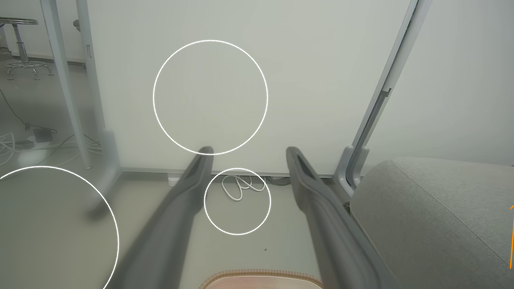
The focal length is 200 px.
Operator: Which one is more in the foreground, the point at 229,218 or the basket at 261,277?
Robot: the basket at 261,277
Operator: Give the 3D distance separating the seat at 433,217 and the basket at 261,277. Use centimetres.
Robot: 39.4 centimeters
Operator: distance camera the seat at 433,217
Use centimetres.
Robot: 40.8 centimeters
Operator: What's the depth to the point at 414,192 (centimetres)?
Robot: 46.7 centimeters
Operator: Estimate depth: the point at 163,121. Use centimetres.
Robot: 67.2 centimeters
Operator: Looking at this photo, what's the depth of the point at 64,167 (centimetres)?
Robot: 78.9 centimeters
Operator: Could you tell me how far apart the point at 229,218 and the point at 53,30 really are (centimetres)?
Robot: 87.4 centimeters
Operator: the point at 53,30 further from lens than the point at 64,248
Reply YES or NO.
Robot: YES
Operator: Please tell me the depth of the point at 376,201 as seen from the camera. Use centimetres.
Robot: 55.9 centimeters
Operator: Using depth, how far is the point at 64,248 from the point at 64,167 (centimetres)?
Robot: 43.3 centimeters
